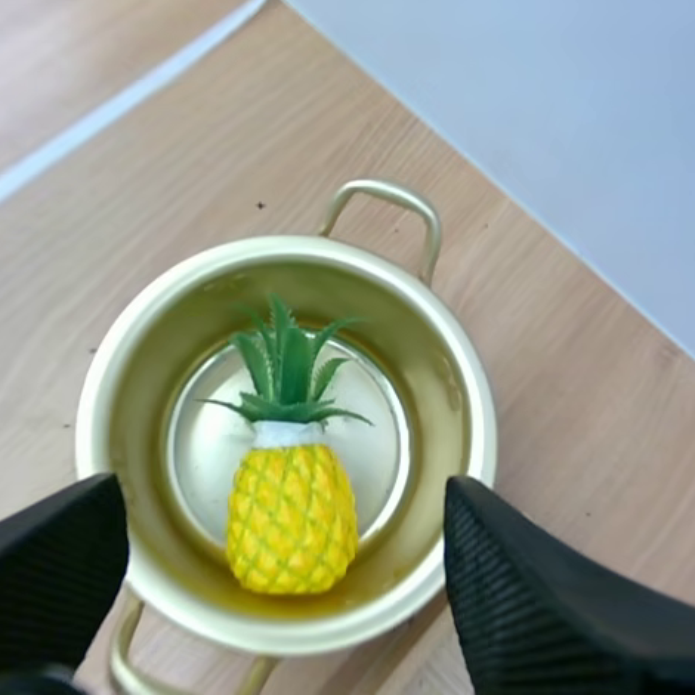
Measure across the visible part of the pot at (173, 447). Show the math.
True span: about 16.3 cm
Opposite edges: (214, 248), (336, 648)
Span in pixels = sqrt((336 - 214)^2 + (648 - 248)^2) = 418 px
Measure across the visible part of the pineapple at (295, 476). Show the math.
True span: about 12.4 cm
Opposite edges: (277, 297), (307, 592)
Span in pixels = sqrt((307 - 277)^2 + (592 - 297)^2) = 297 px
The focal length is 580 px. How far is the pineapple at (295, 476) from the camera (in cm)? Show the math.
Distance = focal length * true span / span in pixels = 580 * 12.4 / 297 = 24.2 cm
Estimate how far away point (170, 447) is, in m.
0.28
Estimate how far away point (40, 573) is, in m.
0.09
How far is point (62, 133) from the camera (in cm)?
32.7
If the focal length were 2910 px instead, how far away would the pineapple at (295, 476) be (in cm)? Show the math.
Distance = focal length * true span / span in pixels = 2910 * 12.4 / 297 = 121.5 cm
